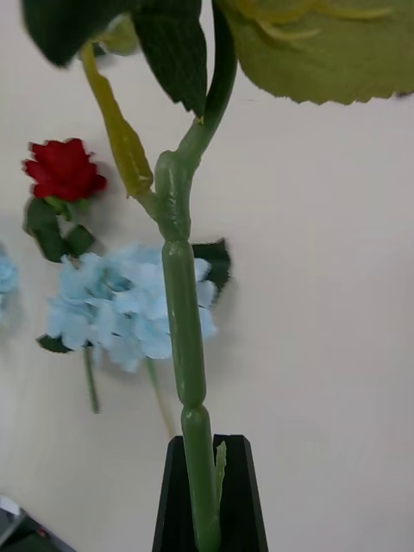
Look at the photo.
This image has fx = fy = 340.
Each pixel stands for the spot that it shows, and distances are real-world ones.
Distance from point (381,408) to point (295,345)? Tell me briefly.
Going straight from point (295,345) to point (381,408) covers 8.7 cm.

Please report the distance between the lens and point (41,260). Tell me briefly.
Point (41,260) has a depth from the camera of 43.9 cm.

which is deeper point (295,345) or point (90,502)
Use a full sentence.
Between point (90,502) and point (295,345), the one that lies farther from the camera is point (90,502).

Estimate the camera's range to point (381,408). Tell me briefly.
Measured from the camera, point (381,408) is 28.5 cm away.

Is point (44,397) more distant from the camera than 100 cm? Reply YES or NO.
NO.

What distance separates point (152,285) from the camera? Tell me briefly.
Point (152,285) lies at roughly 29.4 cm from the camera.

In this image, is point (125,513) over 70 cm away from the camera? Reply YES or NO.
NO.

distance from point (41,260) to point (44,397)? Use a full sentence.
Measured in 3D, the distance from point (41,260) to point (44,397) is 17.7 cm.

